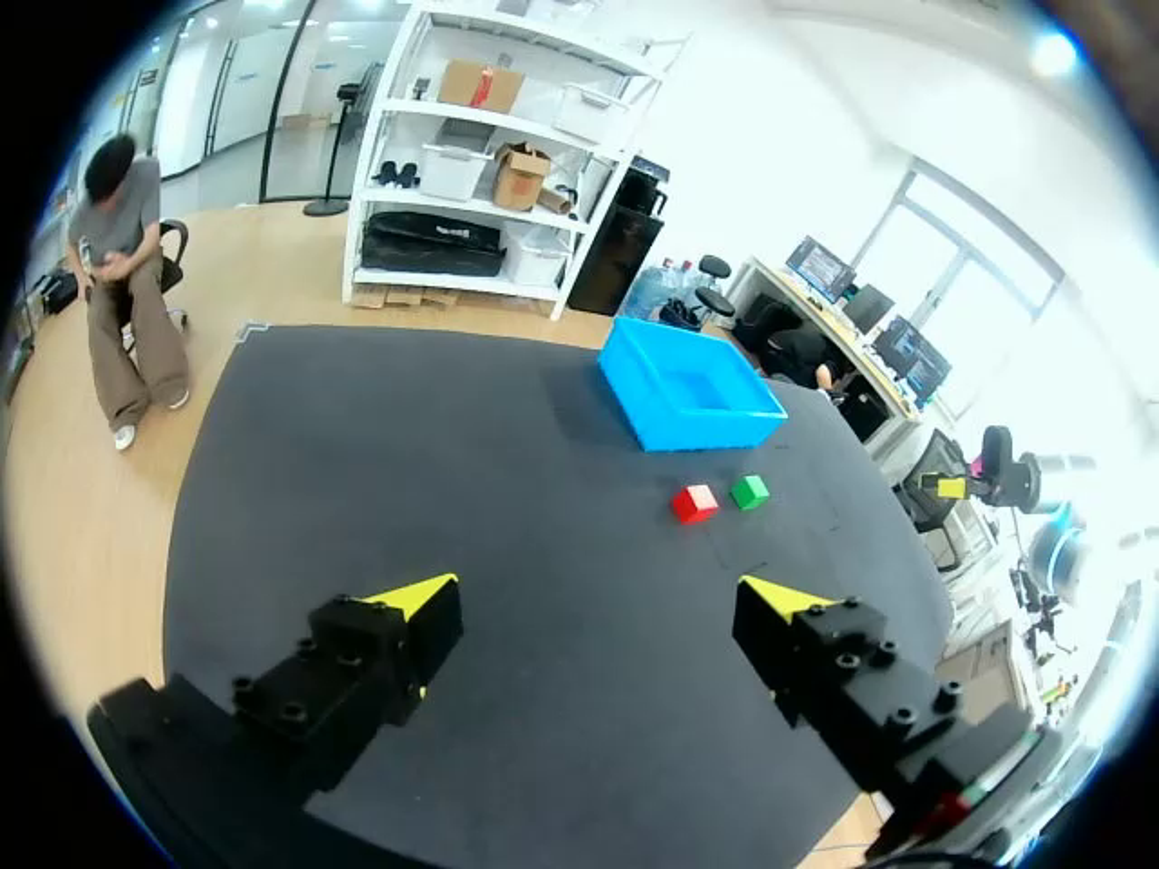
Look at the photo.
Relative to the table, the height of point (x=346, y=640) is 17.2 cm.
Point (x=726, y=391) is 1.9 cm above the table.
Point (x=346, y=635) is 17.3 cm above the table.
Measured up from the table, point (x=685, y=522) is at 0.0 cm.
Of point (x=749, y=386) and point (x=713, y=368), point (x=749, y=386) is higher.
